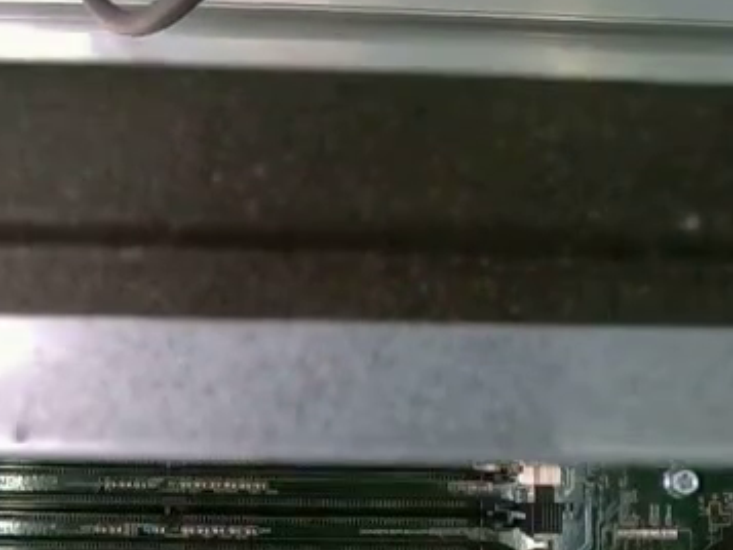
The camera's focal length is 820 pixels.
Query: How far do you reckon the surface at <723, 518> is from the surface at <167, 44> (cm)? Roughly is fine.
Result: 19
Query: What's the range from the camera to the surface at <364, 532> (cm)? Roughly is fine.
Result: 18
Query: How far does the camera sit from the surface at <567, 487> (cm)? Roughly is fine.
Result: 19
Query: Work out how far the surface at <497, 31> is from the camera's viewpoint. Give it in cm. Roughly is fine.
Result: 25
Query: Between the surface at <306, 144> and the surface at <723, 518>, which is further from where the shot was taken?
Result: surface at <723, 518>
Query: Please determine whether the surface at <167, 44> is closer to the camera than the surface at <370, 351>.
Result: no
